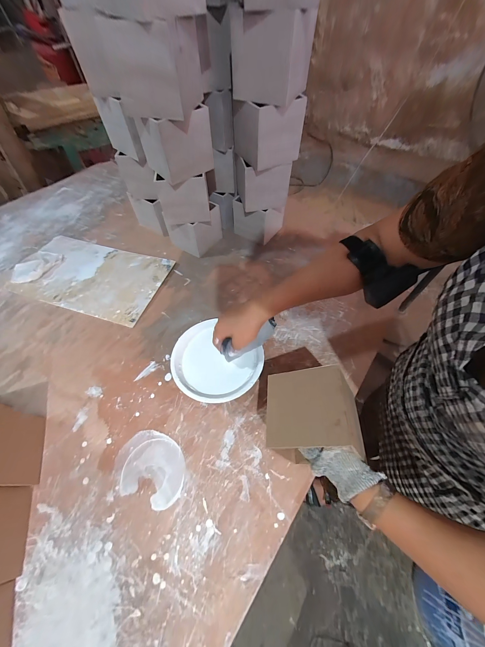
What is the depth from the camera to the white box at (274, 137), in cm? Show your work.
Opposite edges: (264, 105), (264, 171)
Physical span across the line of sight ≈ 14.0 cm
Span in pixels = 171 − 105 = 66 px
Focal length ≈ 240 px
Distance = focal length × physical span ÷ span in pixels = 240 × 14.0 ÷ 66 = 50.9 cm
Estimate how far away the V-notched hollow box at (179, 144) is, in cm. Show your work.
Opposite edges: (144, 152), (211, 138)
Physical span across the line of sight ≈ 14.6 cm
Span in pixels = √((211 − 144)² + (152 − 138)²) = 68 px
Distance = focal length × physical span ÷ span in pixels = 240 × 14.6 ÷ 68 = 51.5 cm
